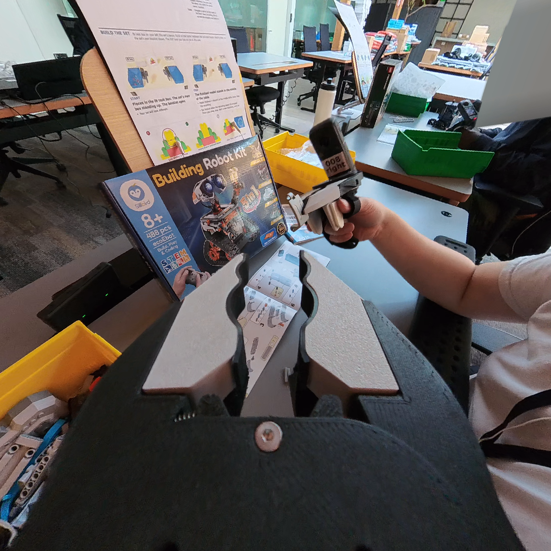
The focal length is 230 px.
Checking the spot at pixel (1,42) against the spot at pixel (230,271), the farther from the camera turns out to be the spot at pixel (1,42).
In terms of distance to the camera, between the spot at pixel (116,338) and the spot at pixel (337,52) the larger belongs to the spot at pixel (337,52).
In the real scene, the spot at pixel (230,271) and the spot at pixel (337,52) are separated by 5738 mm, point to point.
In camera coordinates, the spot at pixel (228,179) has a depth of 451 mm.
